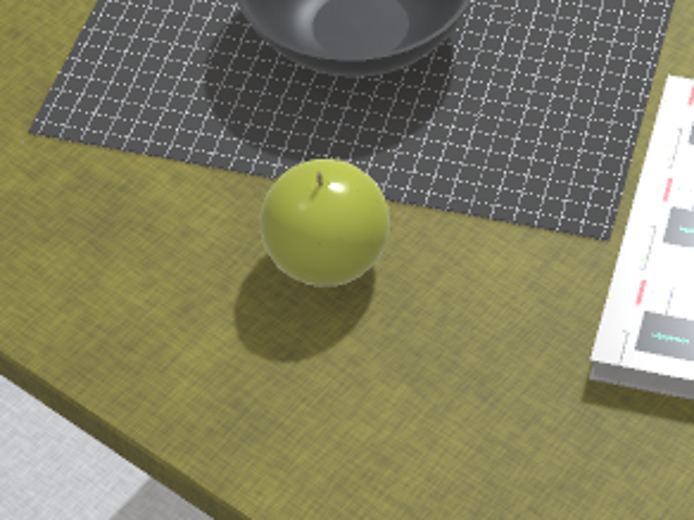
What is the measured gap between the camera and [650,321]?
1.11 metres

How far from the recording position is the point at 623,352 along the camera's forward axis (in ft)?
3.60

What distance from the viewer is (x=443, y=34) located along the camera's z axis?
3.984ft

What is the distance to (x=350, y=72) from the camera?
1.22 meters

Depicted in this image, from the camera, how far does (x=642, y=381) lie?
110.1 centimetres

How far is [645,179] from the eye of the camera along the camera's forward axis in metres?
1.17

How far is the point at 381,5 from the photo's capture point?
1293 mm
